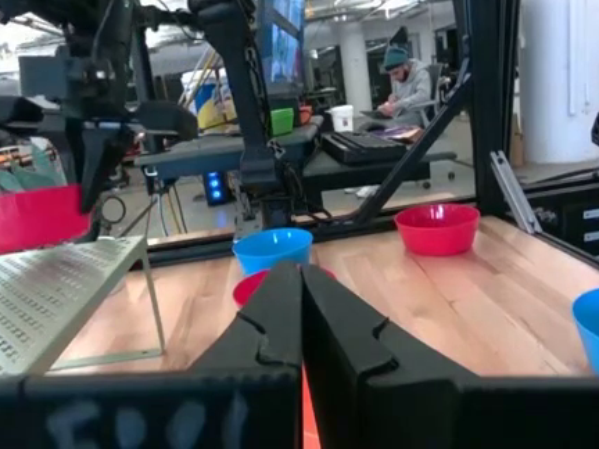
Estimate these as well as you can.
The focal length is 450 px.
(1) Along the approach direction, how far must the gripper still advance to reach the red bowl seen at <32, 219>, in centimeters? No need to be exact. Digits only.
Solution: 26
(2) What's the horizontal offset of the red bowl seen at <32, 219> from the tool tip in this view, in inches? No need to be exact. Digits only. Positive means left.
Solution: +8
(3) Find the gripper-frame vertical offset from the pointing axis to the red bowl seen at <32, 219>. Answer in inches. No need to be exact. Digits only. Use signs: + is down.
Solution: +3
